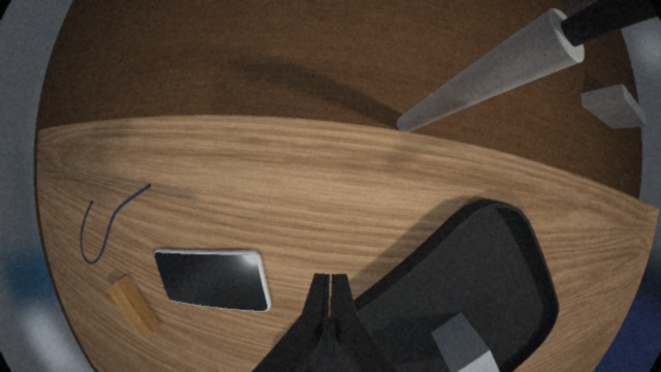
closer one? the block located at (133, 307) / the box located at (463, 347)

the box

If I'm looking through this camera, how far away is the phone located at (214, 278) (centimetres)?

20 centimetres

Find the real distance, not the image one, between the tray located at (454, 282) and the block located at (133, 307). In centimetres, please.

41 centimetres

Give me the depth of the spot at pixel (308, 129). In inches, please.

8 inches

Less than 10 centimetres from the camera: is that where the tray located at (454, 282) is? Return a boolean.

false

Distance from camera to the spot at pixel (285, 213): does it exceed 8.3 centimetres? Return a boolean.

true

